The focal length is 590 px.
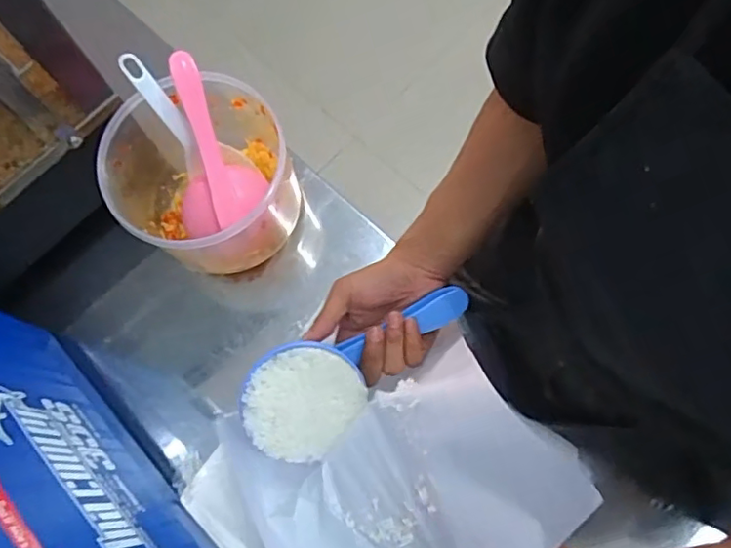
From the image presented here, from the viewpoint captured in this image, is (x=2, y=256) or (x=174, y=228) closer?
(x=2, y=256)

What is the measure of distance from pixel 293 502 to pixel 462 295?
21.7 cm

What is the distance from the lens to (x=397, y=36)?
5.081 ft

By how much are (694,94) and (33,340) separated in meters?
0.52

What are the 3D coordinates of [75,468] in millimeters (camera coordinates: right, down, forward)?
(-196, 132, 397)

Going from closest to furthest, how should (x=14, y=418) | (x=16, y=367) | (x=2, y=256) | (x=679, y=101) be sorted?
(x=679, y=101) < (x=14, y=418) < (x=16, y=367) < (x=2, y=256)

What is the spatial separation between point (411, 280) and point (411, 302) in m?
0.02

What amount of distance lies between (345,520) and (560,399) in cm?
20.4

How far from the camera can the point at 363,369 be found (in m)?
0.49

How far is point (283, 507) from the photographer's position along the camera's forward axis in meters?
0.47

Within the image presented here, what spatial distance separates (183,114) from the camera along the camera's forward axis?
567 millimetres

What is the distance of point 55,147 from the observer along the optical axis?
1.705 ft

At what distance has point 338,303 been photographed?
0.49 m

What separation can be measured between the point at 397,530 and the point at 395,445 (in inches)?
2.52

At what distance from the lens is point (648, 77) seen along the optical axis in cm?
24.1

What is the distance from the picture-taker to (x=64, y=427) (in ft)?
1.41

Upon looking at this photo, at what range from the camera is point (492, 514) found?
39.5 centimetres

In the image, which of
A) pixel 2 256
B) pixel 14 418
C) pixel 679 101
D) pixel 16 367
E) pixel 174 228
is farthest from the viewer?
pixel 174 228

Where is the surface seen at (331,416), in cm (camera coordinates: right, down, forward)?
(-2.7, 11.2, 45.8)

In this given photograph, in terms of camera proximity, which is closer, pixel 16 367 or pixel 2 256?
pixel 16 367

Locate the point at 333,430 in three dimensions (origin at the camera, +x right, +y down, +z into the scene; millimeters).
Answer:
(-25, 123, 461)

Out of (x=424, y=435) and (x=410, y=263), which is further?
(x=410, y=263)

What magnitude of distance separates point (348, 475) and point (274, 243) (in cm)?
24.8
